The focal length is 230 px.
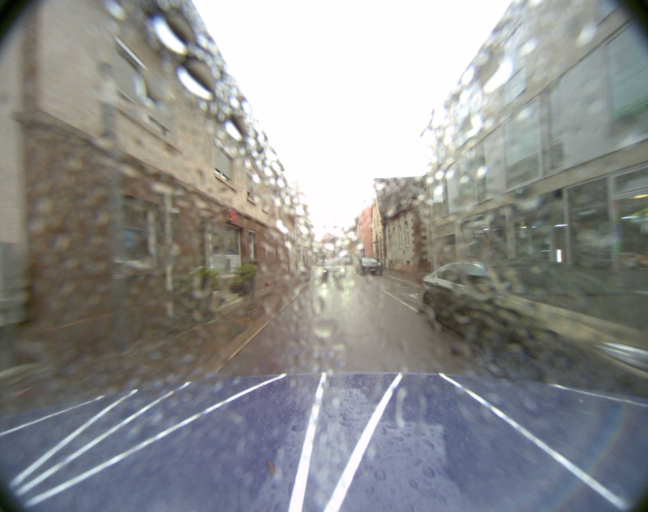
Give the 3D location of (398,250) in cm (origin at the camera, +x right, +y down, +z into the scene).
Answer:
(755, -79, 2362)

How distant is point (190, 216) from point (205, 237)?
1.33 metres

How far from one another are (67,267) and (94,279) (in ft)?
1.35

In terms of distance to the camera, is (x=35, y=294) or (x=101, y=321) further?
(x=101, y=321)

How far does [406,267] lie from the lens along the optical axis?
70.0ft

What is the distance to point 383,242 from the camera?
29.2 metres

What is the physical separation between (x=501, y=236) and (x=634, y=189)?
398cm

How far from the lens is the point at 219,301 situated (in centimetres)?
713

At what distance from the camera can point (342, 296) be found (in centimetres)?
995

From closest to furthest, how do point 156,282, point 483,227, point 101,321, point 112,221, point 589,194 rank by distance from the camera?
point 112,221 → point 101,321 → point 156,282 → point 589,194 → point 483,227

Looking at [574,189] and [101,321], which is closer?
[101,321]

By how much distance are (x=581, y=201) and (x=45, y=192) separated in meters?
10.9

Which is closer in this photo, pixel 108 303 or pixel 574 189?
pixel 108 303

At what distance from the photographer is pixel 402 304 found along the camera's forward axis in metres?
7.96

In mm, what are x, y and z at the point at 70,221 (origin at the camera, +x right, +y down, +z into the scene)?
(-3794, -551, 3383)

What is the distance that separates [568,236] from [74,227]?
10.9 m

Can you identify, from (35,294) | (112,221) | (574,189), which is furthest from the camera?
(574,189)

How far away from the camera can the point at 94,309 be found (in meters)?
3.66

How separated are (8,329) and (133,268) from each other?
198 centimetres

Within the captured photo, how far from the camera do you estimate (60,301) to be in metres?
3.20

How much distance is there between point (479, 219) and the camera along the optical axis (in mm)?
10752

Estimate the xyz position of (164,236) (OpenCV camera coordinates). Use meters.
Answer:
(-3.22, -0.43, 4.55)

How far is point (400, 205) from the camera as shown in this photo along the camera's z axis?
28.6 metres
